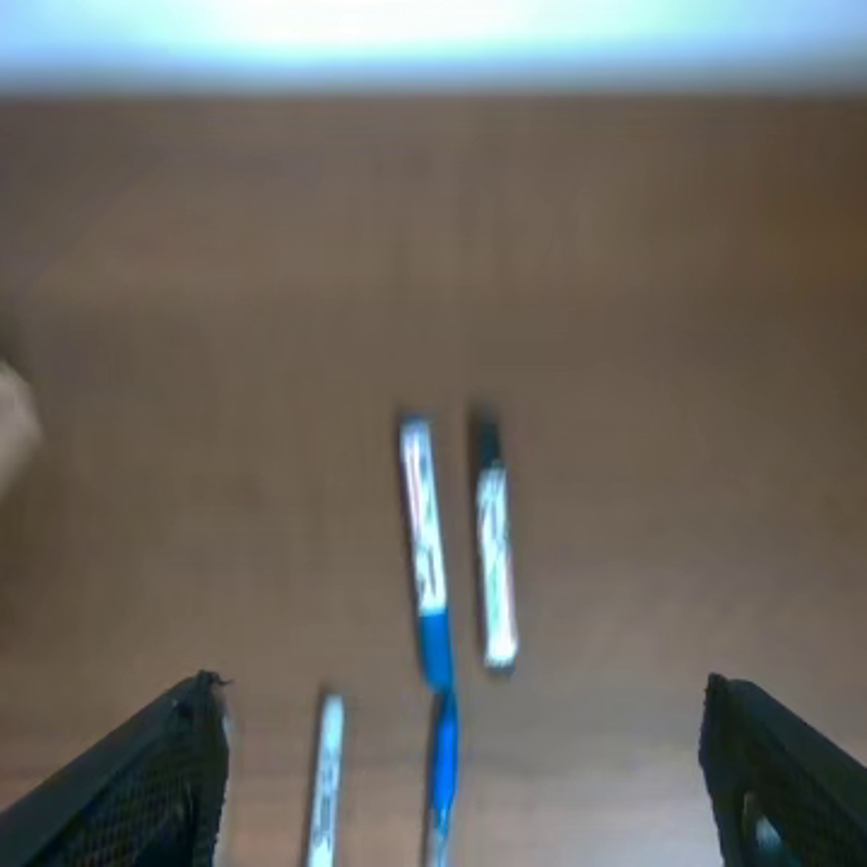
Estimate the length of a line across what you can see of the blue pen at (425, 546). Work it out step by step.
Actual size: about 14.6 cm
Edges: (412, 417), (440, 690)
Size in pixels = sqrt((440 - 412)^2 + (690 - 417)^2) = 274 px
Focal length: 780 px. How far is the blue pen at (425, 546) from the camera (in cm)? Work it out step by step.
Distance from the camera = focal length * actual size / size in pixels = 780 * 14.6 / 274 = 41.6 cm
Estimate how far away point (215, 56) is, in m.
0.475
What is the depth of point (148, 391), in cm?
43.2
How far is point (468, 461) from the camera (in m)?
0.435
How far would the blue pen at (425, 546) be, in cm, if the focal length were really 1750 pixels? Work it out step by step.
Distance from the camera = focal length * actual size / size in pixels = 1750 * 14.6 / 274 = 93.2 cm
